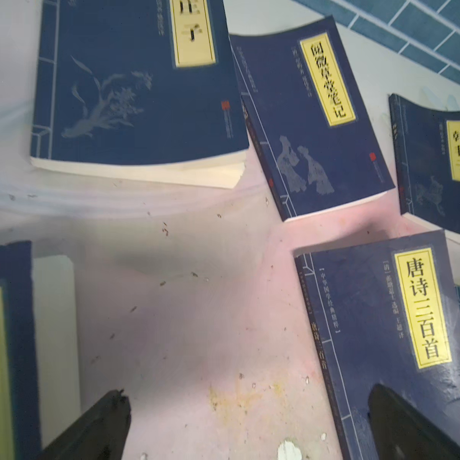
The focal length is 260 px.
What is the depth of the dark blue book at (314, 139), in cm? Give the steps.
Actual size ≈ 17.9 cm
Edge pixels: (276, 34), (339, 206)
Size in pixels = sqrt((339 - 276)^2 + (206 - 34)^2) = 183 px
Distance from the camera = focal length * actual size / size in pixels = 260 * 17.9 / 183 = 25.4 cm
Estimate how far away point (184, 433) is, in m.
0.145
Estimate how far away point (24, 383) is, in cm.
9.3
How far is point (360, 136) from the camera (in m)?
0.257
